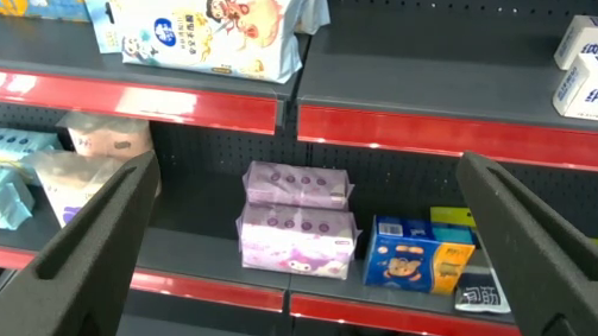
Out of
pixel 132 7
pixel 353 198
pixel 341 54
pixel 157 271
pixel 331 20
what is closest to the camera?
pixel 132 7

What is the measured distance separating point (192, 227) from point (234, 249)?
107 millimetres

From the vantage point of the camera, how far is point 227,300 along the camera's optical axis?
690mm

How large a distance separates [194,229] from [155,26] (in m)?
0.458

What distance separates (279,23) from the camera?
40.3cm

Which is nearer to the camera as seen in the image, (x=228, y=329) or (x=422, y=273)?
(x=422, y=273)

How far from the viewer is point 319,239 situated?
663mm

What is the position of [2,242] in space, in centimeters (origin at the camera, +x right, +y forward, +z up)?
(-56.7, 70.5, -14.4)

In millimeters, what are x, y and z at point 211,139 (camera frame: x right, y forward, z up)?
(-198, 857, 62)

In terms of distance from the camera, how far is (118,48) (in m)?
0.470

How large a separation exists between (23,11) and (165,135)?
364mm

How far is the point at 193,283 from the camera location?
680 millimetres

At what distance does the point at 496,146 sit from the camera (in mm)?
421

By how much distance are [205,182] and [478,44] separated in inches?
24.11

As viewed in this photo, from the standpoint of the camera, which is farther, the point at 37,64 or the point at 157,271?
the point at 157,271

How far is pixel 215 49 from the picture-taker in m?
0.425

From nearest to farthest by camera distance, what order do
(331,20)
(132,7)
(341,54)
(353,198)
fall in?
1. (132,7)
2. (341,54)
3. (331,20)
4. (353,198)

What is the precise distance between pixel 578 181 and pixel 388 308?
1.596 feet

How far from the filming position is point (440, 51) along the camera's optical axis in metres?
0.534

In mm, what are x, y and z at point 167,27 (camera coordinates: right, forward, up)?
(-145, 419, 152)

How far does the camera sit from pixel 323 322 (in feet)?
3.317

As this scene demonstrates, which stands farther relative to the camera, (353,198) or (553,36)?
(353,198)

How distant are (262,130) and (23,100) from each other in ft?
0.961
